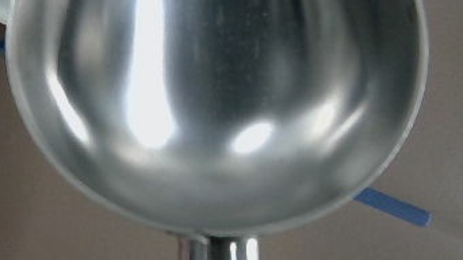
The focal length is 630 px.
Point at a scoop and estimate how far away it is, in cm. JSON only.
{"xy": [222, 109], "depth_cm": 13.4}
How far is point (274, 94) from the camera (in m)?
0.135
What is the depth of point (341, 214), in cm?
36.3
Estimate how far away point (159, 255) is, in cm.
34.5
